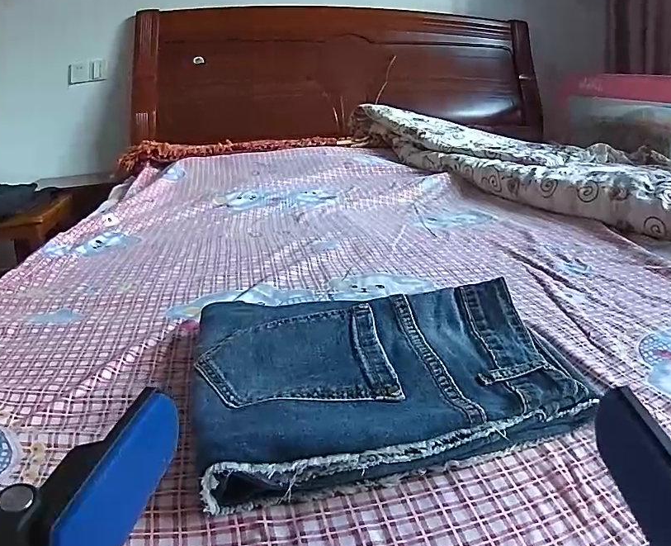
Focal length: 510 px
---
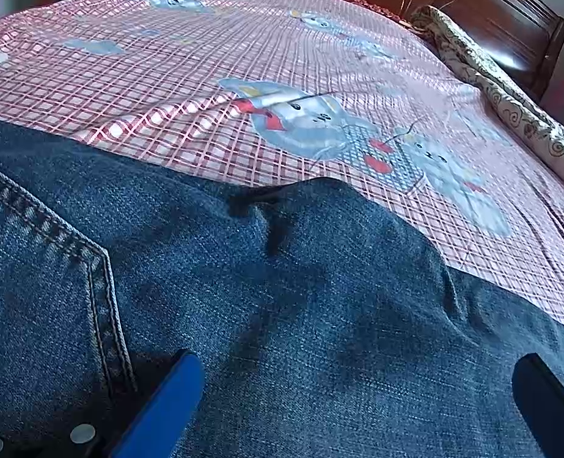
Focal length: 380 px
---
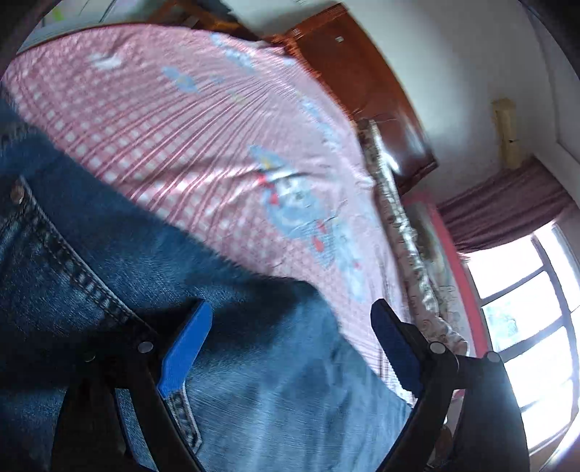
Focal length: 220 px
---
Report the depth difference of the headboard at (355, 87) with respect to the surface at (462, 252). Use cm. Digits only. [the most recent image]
-31.8

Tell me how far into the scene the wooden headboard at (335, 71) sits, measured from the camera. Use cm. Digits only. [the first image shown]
203.5

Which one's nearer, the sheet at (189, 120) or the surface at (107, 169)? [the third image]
surface at (107, 169)

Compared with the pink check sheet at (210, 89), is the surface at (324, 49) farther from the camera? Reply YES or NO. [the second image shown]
YES

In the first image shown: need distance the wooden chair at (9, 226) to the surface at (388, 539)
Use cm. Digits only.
139.6

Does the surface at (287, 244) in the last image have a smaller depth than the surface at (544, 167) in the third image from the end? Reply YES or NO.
YES

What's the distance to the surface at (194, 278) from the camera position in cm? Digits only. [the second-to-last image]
13.4

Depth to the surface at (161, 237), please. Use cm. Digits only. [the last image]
10.2

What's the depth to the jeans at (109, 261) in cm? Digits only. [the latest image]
7.3

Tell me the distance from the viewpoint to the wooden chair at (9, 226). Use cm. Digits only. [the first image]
122.5

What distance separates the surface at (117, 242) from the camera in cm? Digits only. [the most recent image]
7.9

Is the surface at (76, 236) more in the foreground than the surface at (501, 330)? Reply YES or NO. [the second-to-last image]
YES

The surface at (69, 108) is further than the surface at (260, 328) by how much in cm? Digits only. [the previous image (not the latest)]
7.5

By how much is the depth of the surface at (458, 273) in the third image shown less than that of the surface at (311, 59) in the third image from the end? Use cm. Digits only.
70.6

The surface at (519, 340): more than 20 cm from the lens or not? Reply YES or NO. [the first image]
YES

